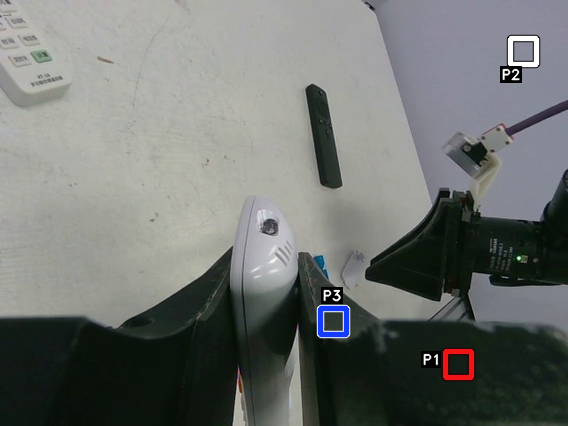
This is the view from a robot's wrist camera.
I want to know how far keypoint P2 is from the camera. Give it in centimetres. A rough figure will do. 70 centimetres
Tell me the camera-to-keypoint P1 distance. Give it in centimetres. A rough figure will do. 3 centimetres
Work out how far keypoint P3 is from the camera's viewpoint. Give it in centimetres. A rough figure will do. 8 centimetres
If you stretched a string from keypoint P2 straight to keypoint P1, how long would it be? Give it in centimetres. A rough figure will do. 89 centimetres
